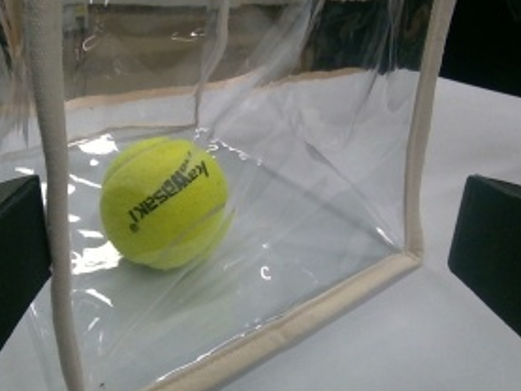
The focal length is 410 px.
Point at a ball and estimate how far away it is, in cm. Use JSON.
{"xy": [166, 203], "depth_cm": 18.7}
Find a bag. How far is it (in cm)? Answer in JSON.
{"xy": [333, 145], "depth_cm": 39.6}
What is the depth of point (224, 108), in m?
0.479
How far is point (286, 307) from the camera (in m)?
0.205
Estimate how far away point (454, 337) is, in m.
0.190
